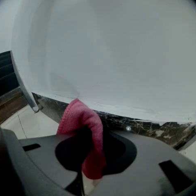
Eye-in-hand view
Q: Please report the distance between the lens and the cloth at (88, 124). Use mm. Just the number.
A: 93
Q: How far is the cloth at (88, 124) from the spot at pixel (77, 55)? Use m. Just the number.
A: 0.117
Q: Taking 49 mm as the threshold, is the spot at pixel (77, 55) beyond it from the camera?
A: Yep
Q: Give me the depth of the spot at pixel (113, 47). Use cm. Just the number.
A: 6.7
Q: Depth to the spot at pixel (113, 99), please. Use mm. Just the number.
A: 91
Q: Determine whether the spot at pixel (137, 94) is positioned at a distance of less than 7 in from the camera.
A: Yep
